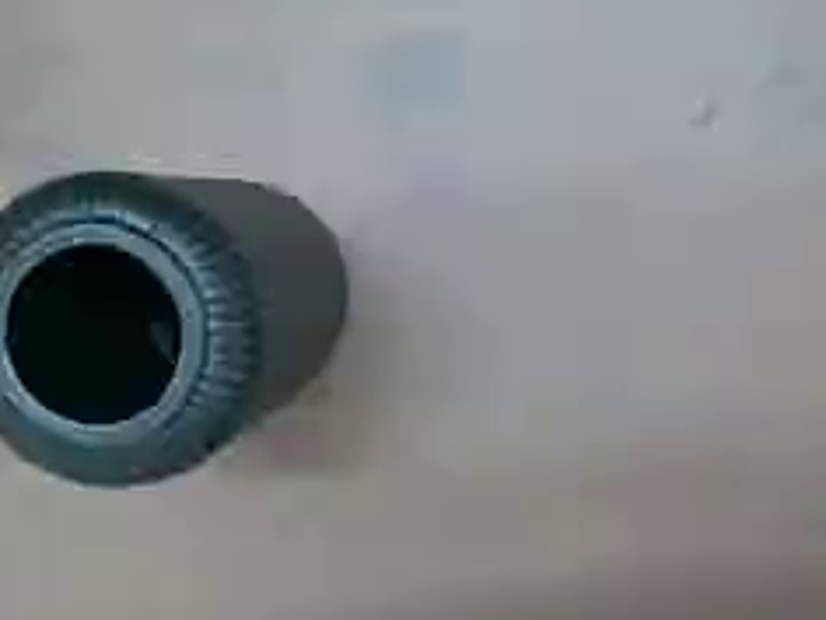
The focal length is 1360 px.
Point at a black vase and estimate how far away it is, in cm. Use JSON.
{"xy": [134, 310], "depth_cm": 45.4}
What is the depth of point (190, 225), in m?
0.390
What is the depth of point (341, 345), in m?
0.588
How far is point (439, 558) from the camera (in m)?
0.599
